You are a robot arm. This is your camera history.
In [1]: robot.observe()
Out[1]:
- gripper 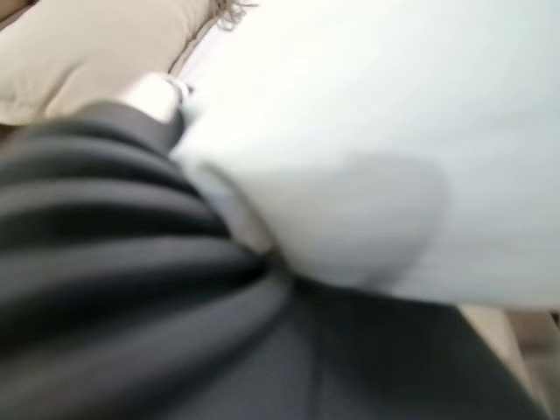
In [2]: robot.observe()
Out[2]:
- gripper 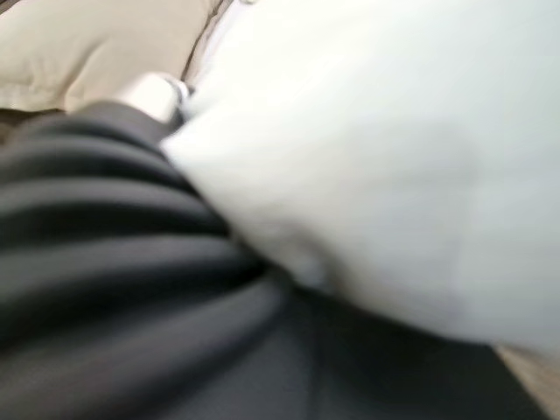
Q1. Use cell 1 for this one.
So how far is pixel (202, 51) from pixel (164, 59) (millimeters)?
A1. About 84 mm.

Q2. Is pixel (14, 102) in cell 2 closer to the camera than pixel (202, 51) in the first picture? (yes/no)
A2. Yes.

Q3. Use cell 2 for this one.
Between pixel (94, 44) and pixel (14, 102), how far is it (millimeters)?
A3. About 171 mm.

